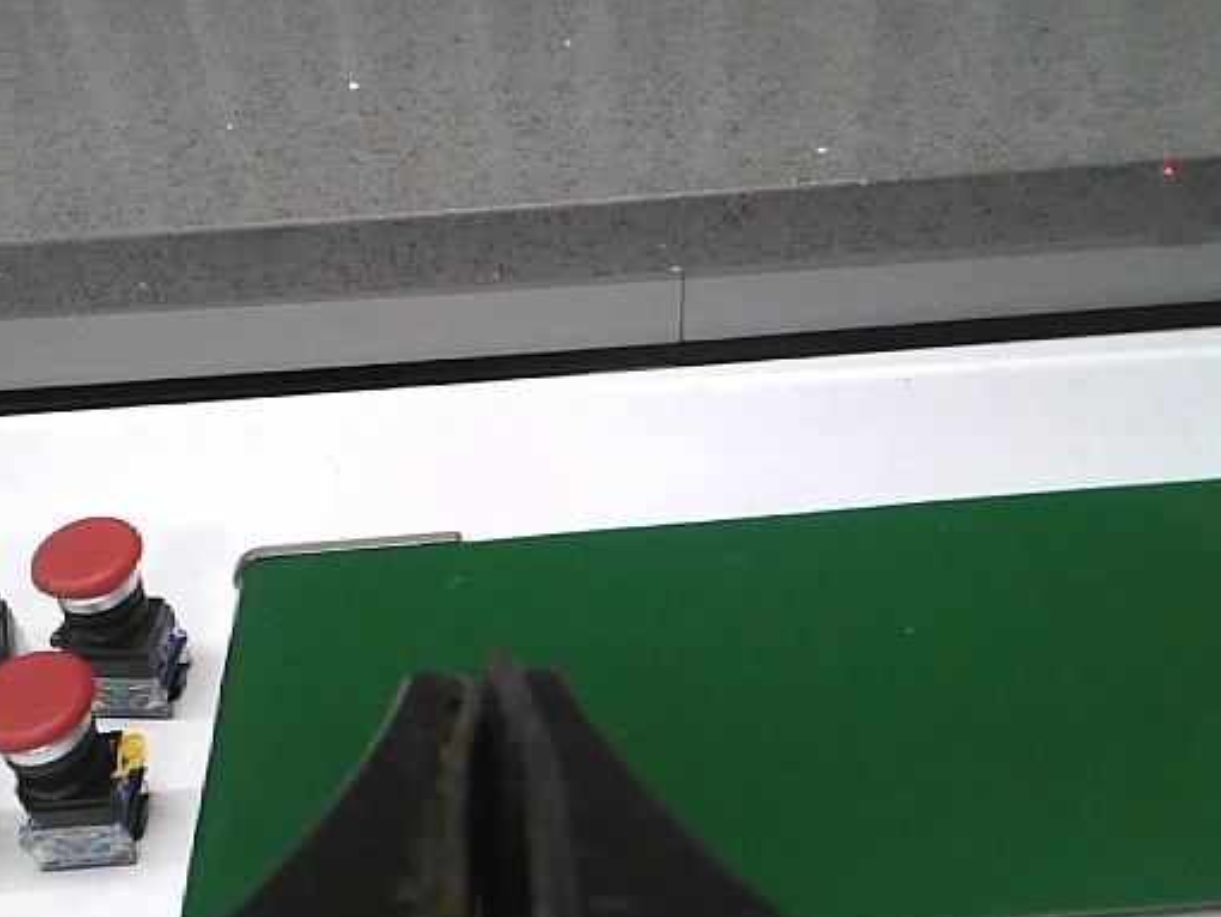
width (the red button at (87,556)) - 0.036 metres
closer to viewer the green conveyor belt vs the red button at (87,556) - the green conveyor belt
